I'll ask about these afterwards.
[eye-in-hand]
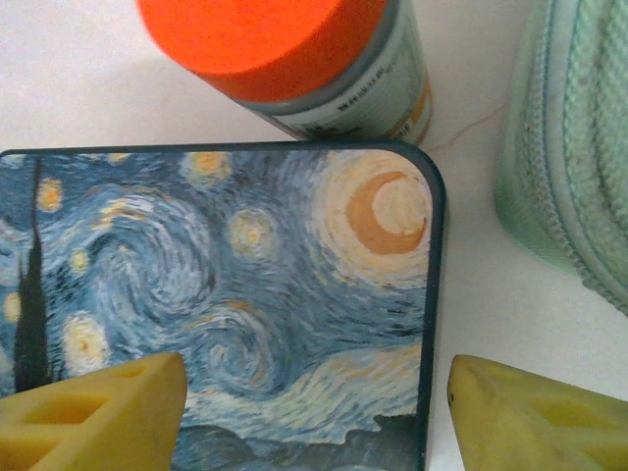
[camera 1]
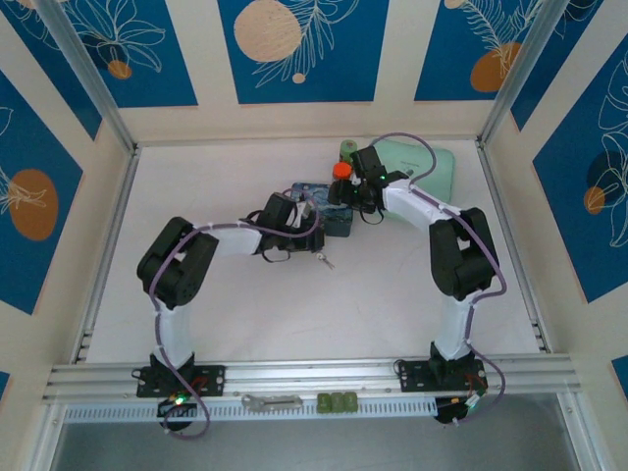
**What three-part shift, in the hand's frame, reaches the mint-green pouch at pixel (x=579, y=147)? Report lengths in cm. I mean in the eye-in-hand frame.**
right 4.5, up 5.6, back 0.2

